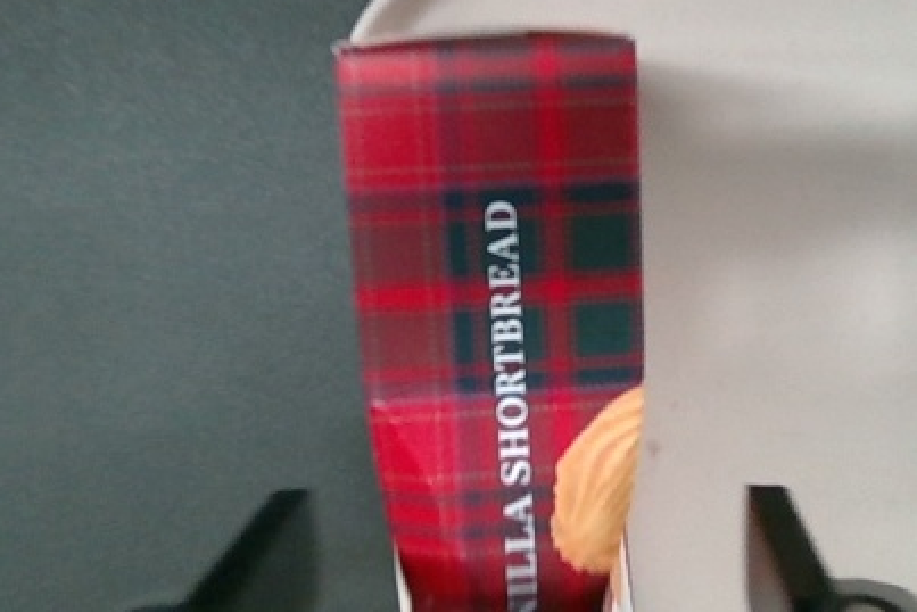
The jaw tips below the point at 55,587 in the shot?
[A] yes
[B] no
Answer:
B
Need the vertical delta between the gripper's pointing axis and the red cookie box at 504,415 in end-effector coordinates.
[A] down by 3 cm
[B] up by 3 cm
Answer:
B
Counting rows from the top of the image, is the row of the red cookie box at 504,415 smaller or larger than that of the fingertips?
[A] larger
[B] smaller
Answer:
B
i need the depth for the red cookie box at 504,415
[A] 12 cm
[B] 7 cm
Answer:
A
